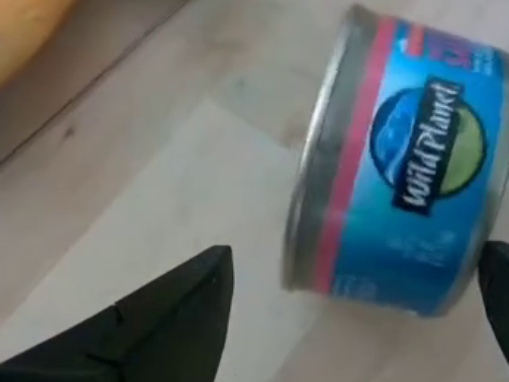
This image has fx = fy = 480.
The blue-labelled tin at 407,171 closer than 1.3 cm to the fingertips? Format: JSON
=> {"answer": false}
